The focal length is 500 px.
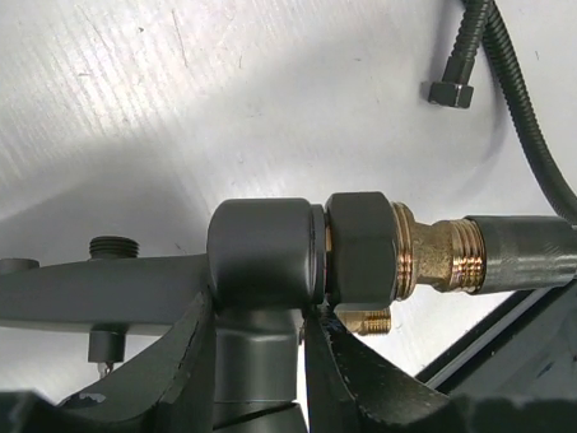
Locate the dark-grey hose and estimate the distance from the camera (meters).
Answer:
[572,251], 0.161 meters

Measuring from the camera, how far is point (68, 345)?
0.752 feet

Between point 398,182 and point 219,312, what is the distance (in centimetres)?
20.0

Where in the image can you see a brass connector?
(432, 259)

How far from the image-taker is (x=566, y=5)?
1.139 feet

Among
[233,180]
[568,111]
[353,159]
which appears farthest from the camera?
[568,111]

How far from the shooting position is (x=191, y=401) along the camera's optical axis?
8.5 cm

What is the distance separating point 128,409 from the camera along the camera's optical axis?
0.066m

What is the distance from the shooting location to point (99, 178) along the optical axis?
0.220 m

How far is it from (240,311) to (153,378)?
51mm

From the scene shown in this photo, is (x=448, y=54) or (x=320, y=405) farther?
(x=448, y=54)

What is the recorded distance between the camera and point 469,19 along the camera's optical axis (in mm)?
285

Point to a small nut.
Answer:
[451,92]

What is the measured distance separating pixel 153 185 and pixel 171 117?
32mm

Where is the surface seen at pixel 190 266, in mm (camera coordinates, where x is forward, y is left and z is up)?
(150, 30, -15)

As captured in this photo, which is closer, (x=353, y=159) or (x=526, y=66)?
(x=353, y=159)

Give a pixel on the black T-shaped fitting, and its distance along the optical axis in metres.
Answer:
[260, 254], 0.124 metres

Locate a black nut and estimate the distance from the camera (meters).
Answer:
(367, 262), 0.128 meters

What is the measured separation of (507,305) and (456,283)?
0.292 metres

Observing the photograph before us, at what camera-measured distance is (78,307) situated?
0.160m

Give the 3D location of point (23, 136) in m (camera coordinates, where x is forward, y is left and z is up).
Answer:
(0.201, 0.108, 0.032)

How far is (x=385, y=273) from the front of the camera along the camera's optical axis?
0.129 m
